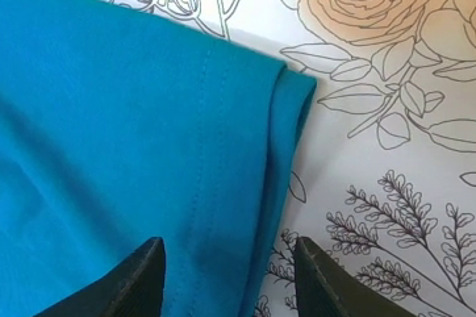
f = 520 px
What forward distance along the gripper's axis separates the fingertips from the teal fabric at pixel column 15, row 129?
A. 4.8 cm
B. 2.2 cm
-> A
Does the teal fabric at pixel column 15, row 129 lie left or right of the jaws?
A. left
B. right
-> A
